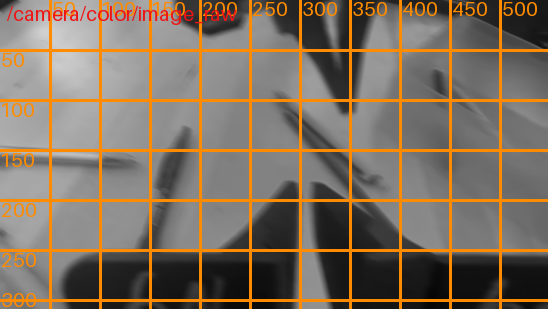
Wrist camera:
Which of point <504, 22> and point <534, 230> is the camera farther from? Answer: Point <504, 22> is farther.
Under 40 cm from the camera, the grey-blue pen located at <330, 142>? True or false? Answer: True
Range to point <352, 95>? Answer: Approximately 18.7 cm.
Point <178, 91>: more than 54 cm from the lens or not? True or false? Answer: False
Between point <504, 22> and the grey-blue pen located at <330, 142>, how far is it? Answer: It comes to 35.3 cm.
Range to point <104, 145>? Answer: The depth is 22.6 cm.
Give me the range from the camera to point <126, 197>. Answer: That's 20.2 cm.
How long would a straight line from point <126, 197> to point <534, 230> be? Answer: Roughly 33.3 cm.
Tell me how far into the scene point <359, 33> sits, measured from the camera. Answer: About 17.4 cm.
